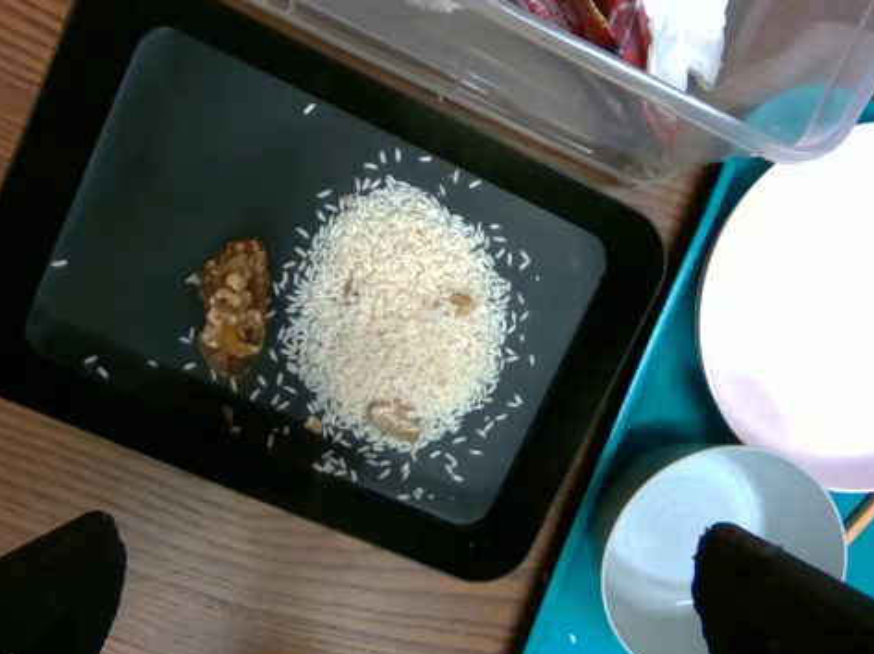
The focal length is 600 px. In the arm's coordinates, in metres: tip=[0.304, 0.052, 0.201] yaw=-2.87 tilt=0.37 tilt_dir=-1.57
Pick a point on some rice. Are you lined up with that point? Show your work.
Rice: pixel (379, 340)
Going straight down, the gripper lands at: (368, 361)
Error right in the image ~ 0.005 m
Error up in the image ~ 0.011 m
Image right, in the arm's axes = (cos(yaw), sin(yaw)) = (cos(-2.87), sin(-2.87)) = (-0.963, -0.268)
Image up, in the arm's axes = (-sin(yaw), cos(yaw)) = (0.268, -0.963)
Move = error right * image right + error up * image up = 0.005 * (-0.963, -0.268) + 0.011 * (0.268, -0.963) = (-0.002, -0.012) m
Goal = tip + move = (0.304, 0.052) + (-0.002, -0.012) = (0.302, 0.040) m
Distance to move = sqrt((-0.002)**2 + (-0.012)**2) = 0.012 m
Lined up (within 0.02 m)? 0.012 < 0.02, so yes
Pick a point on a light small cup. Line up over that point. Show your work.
Light small cup: pixel (691, 488)
Going straight down, the gripper lands at: (368, 361)
Error right in the image ~ 0.170 m
Error up in the image ~ -0.068 m
Image right, in the arm's axes = (cos(yaw), sin(yaw)) = (cos(-2.87), sin(-2.87)) = (-0.963, -0.268)
Image up, in the arm's axes = (-sin(yaw), cos(yaw)) = (0.268, -0.963)
Move = error right * image right + error up * image up = 0.170 * (-0.963, -0.268) + (-0.068) * (0.268, -0.963) = (-0.182, 0.020) m
Goal = tip + move = (0.304, 0.052) + (-0.182, 0.020) = (0.122, 0.072) m
Distance to move = sqrt((-0.182)**2 + 0.020**2) = 0.183 m
Lined up already (within 0.02 m)? 0.183 >= 0.02, so no
